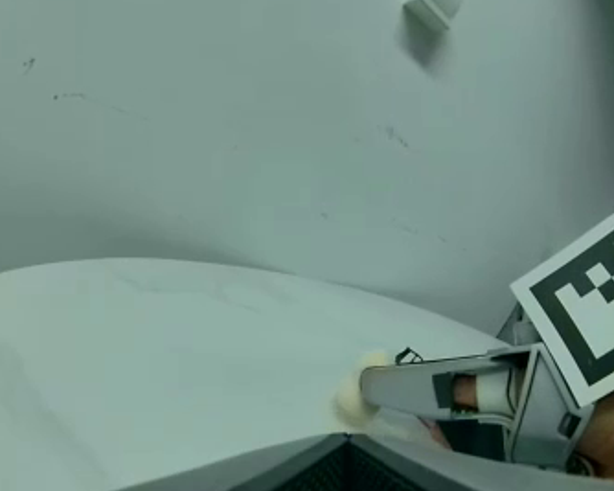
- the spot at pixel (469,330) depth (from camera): 611 mm
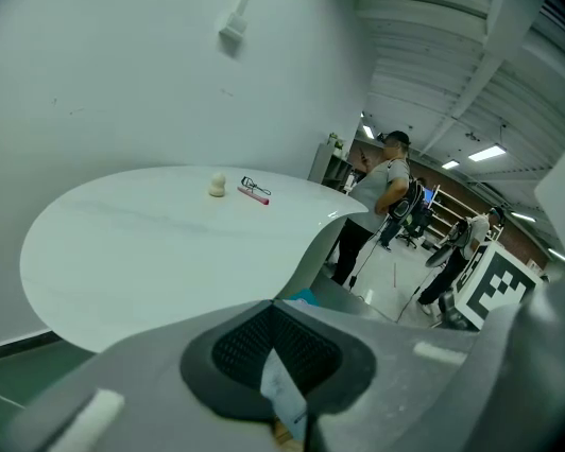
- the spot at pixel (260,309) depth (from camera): 96 mm
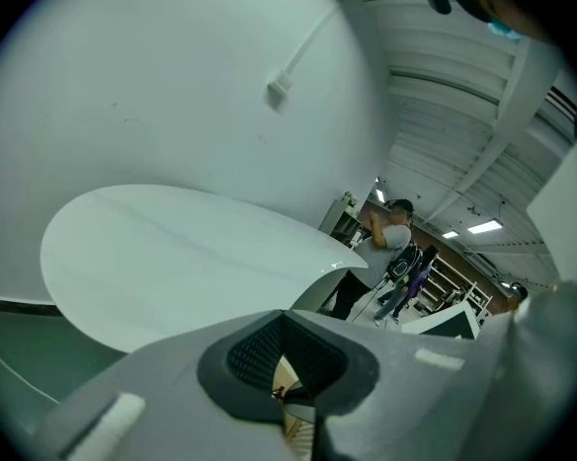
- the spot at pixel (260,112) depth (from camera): 542 mm
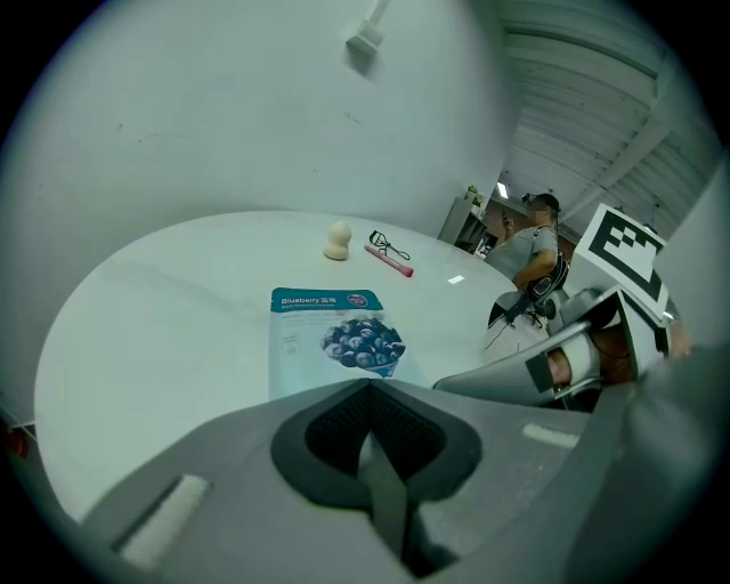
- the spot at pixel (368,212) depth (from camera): 643 mm
